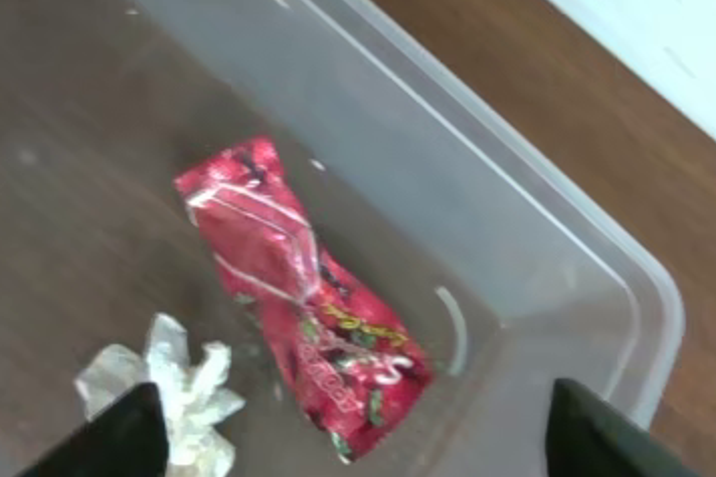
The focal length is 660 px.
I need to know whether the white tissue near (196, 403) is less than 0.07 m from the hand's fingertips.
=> no
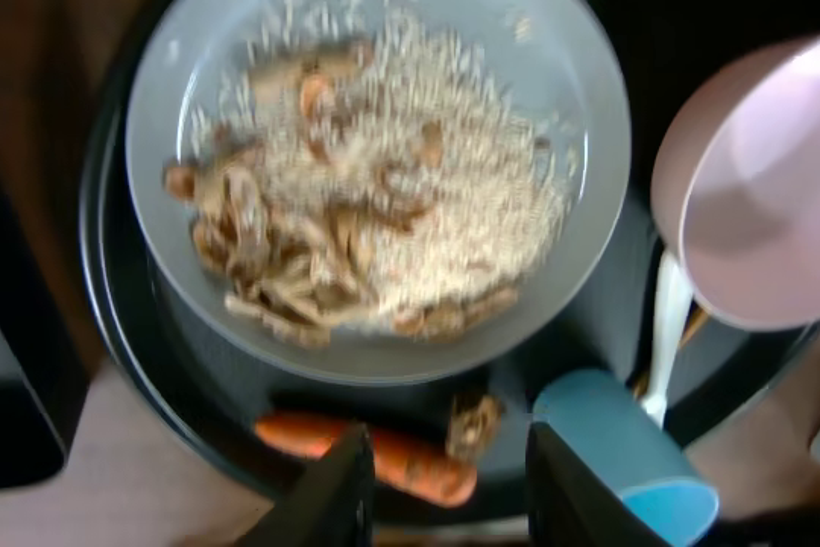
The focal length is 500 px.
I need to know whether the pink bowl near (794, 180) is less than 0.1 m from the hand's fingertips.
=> no
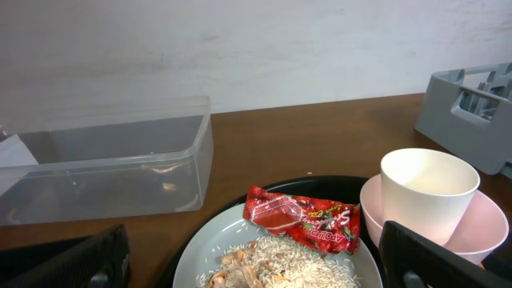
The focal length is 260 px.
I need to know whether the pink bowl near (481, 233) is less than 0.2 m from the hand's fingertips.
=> no
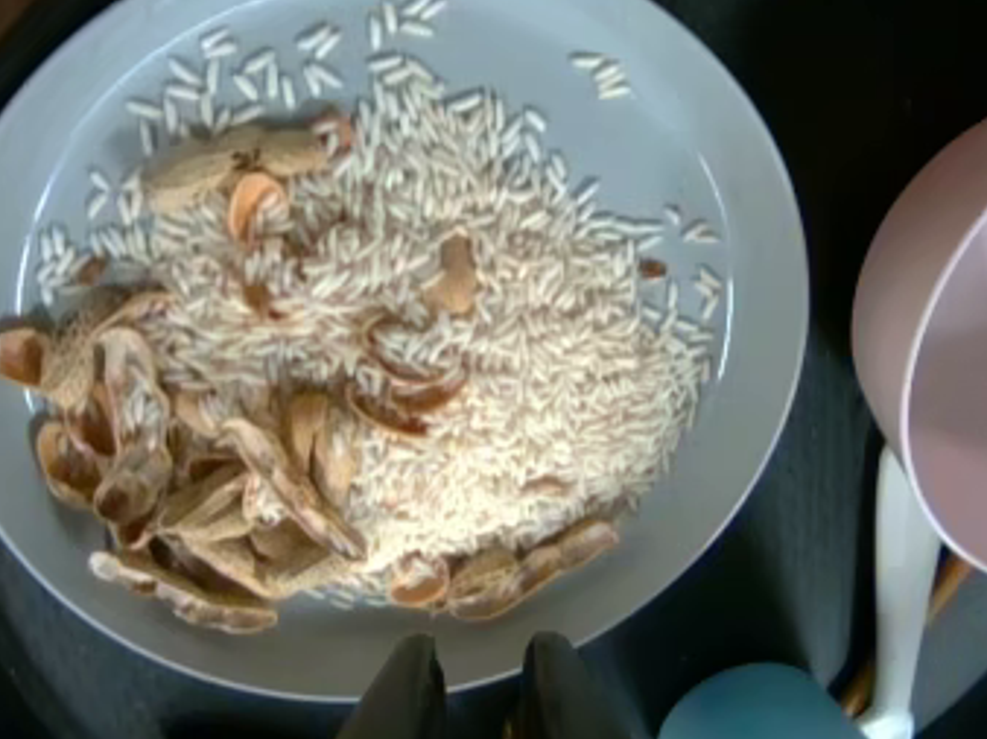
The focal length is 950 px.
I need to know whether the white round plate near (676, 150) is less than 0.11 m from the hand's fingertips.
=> no
